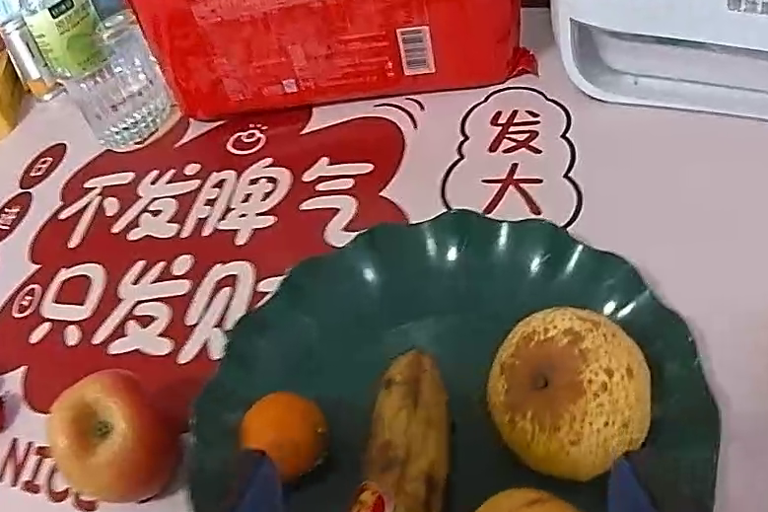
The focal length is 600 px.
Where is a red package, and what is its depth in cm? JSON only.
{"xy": [389, 1], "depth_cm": 37.4}
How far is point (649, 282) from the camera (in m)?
0.320
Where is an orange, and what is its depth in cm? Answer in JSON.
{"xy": [285, 424], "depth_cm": 25.1}
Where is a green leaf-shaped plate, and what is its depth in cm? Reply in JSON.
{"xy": [450, 282], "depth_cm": 31.7}
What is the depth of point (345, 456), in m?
0.273
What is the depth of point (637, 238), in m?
0.340
